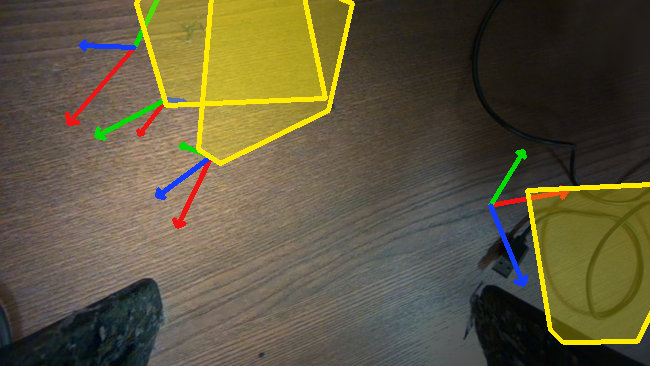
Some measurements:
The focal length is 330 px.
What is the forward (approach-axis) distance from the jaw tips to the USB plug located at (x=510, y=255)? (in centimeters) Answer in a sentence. To be level with the USB plug located at (x=510, y=255), the gripper must still advance 12 cm.
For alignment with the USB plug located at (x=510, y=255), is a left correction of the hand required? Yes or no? No.
